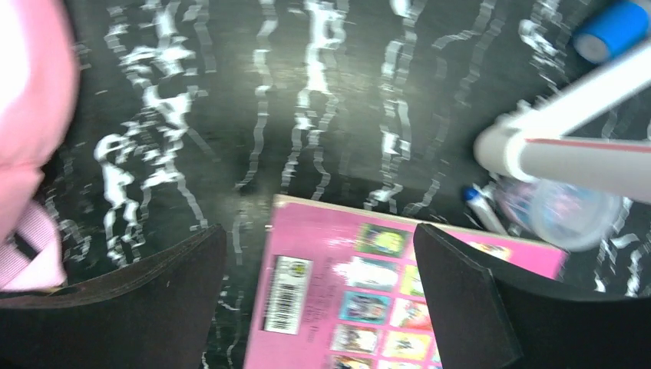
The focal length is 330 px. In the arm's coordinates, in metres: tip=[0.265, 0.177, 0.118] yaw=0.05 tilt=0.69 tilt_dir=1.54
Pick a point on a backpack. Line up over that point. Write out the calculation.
Backpack: at (31, 92)
Going straight down, the gripper lands at: (315, 204)
Offset right in the picture ≈ -0.162 m
Offset up in the picture ≈ 0.065 m
Picture right, in the arm's axes = (cos(yaw), sin(yaw)) = (cos(0.05), sin(0.05)) = (0.999, 0.050)
Picture up, in the arm's axes = (-sin(yaw), cos(yaw)) = (-0.050, 0.999)
Move = offset right * picture right + offset up * picture up = -0.162 * (0.999, 0.050) + 0.065 * (-0.050, 0.999) = (-0.165, 0.057) m
Target = tip + move = (0.265, 0.177) + (-0.165, 0.057) = (0.100, 0.234) m
Distance to move = sqrt((-0.165)^2 + 0.057^2) = 0.175 m
Lined up already (within 0.02 m)? 0.175 >= 0.02, so no
